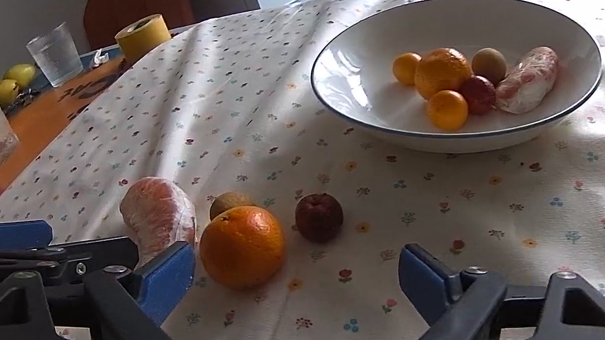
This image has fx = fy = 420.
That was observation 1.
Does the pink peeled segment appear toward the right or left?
left
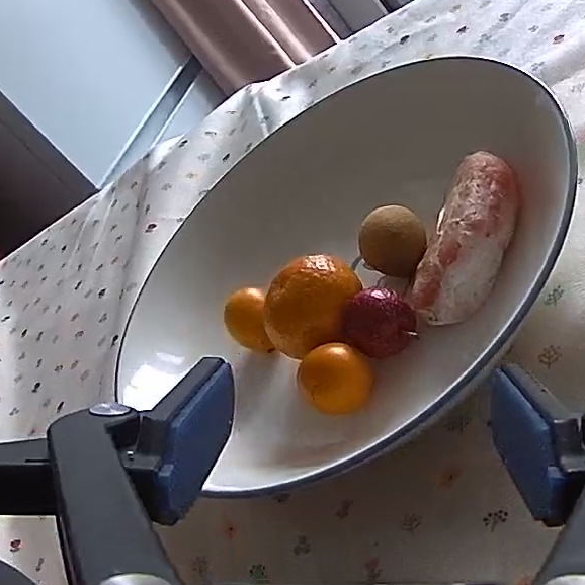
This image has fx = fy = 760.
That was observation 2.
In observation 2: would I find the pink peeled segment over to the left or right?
right
